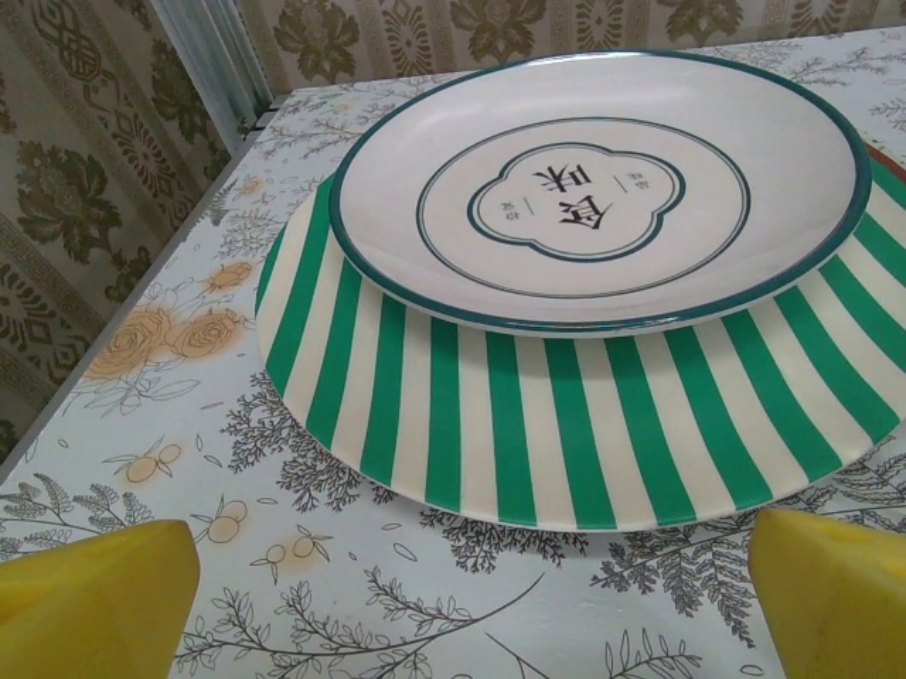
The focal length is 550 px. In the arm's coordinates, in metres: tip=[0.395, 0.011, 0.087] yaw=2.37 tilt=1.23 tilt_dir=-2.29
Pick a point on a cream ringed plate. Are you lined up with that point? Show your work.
Cream ringed plate: at (602, 186)
Spot straight below the gripper: (509, 656)
Offset right in the image ≈ 0.055 m
Offset up in the image ≈ 0.168 m
Image right, in the arm's axes = (cos(yaw), sin(yaw)) = (cos(2.37), sin(2.37)) = (-0.717, 0.697)
Image up, in the arm's axes = (-sin(yaw), cos(yaw)) = (-0.697, -0.717)
Move = offset right × image right + offset up × image up = 0.055 × (-0.717, 0.697) + 0.168 × (-0.697, -0.717) = (-0.157, -0.082) m
Goal = tip + move = (0.395, 0.011) + (-0.157, -0.082) = (0.238, -0.071) m
Length of the move = √((-0.157)² + (-0.082)²) = 0.177 m
Lined up (within 0.02 m)? 0.177 ≥ 0.02, so no
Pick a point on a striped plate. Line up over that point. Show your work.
Striped plate: at (566, 426)
Spot straight below the gripper: (509, 656)
Offset right in the image ≈ 0.023 m
Offset up in the image ≈ 0.054 m
Image right, in the arm's axes = (cos(yaw), sin(yaw)) = (cos(2.37), sin(2.37)) = (-0.717, 0.697)
Image up, in the arm's axes = (-sin(yaw), cos(yaw)) = (-0.697, -0.717)
Move = offset right × image right + offset up × image up = 0.023 × (-0.717, 0.697) + 0.054 × (-0.697, -0.717) = (-0.054, -0.023) m
Goal = tip + move = (0.395, 0.011) + (-0.054, -0.023) = (0.341, -0.012) m
Length of the move = √((-0.054)² + (-0.023)²) = 0.059 m
Lined up already (within 0.02 m)? 0.059 ≥ 0.02, so no
